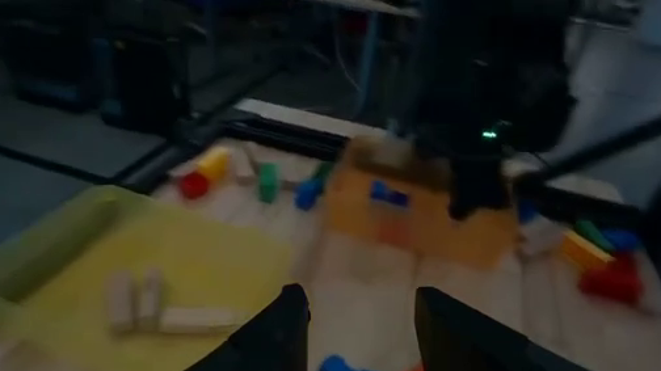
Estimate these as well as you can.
Left/right offset of the wooden block located at (118,287) with respect to the end effector (cm)?
Left 22.5 centimetres
